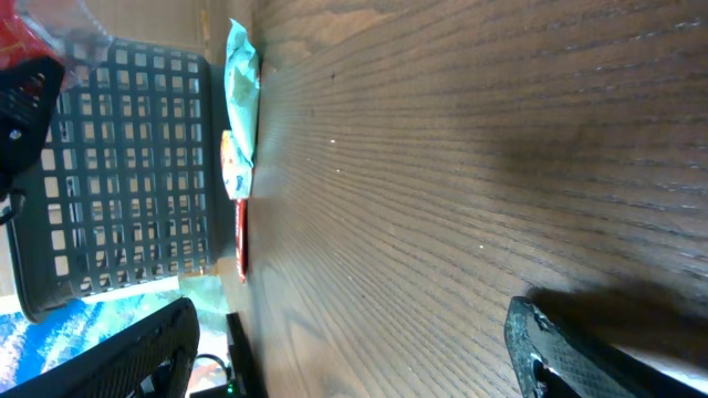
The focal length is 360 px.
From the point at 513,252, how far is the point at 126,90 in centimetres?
57.4

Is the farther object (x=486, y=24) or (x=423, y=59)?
(x=423, y=59)

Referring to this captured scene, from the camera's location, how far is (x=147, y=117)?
20.73 inches

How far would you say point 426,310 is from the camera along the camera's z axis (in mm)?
133

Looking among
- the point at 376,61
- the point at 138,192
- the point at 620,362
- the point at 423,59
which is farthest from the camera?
the point at 138,192

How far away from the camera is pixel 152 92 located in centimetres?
52.5

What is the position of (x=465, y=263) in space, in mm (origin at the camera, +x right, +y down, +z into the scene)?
(36, 21, 112)

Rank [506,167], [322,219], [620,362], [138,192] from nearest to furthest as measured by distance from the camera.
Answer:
[620,362] < [506,167] < [322,219] < [138,192]

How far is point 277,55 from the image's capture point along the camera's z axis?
0.301 meters

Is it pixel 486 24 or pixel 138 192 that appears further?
pixel 138 192

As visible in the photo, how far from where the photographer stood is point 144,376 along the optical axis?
72 millimetres

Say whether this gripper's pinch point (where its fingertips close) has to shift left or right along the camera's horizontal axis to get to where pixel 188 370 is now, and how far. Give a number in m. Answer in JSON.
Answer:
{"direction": "left", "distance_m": 0.041}

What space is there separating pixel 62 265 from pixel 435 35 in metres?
0.588

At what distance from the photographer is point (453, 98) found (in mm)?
112

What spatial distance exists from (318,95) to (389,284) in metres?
0.125

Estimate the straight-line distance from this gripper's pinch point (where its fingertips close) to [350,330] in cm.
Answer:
11.1

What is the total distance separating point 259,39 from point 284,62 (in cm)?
10.1

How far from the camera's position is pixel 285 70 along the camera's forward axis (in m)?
0.280

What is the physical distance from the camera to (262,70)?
1.157 feet

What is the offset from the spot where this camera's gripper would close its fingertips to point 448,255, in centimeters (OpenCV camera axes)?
(3.3, -1.5, 2.4)

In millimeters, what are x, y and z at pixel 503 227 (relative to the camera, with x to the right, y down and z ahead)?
(42, 8, 98)

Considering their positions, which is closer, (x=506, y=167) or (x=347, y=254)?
(x=506, y=167)

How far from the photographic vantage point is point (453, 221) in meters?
0.116

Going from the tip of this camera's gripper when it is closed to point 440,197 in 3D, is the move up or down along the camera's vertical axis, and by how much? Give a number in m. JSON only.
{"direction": "up", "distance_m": 0.035}

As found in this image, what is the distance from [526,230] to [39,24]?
344 millimetres

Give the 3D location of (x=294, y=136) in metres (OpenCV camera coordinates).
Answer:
(-0.042, -0.046, 0.269)

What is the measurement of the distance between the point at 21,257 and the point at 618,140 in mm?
617
